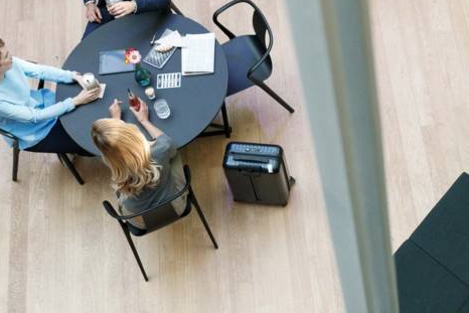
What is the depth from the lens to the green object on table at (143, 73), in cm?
519.1
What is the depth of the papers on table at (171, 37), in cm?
539.5
